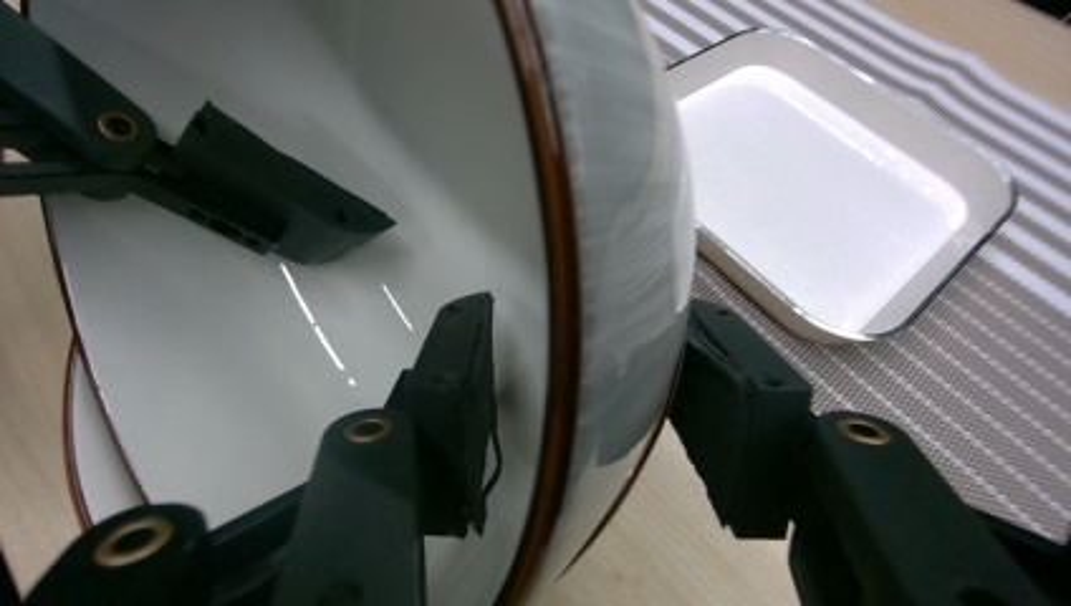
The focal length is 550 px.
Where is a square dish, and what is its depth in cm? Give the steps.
Position in the image: (852, 200)
Edges: (680, 64), (939, 286)
Size in the image = sqrt((939 - 680)^2 + (286 - 64)^2) = 341 px
Physical size: about 15.2 cm
Distance from the camera = focal length * physical size / size in the image = 550 * 15.2 / 341 = 24.5 cm
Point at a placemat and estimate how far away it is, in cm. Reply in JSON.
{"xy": [966, 380], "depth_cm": 20.8}
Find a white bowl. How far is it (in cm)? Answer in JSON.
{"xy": [281, 359], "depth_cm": 17.1}
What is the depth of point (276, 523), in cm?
6.3
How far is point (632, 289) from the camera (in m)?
0.065
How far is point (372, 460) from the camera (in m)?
0.063
